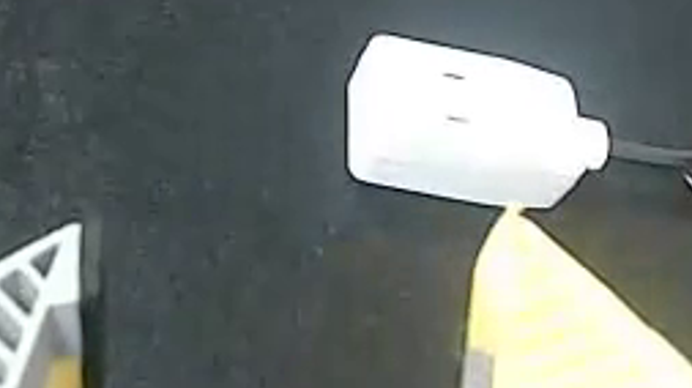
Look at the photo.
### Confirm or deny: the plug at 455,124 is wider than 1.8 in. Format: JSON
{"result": false}

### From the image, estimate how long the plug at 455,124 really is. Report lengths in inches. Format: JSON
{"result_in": 2.2}

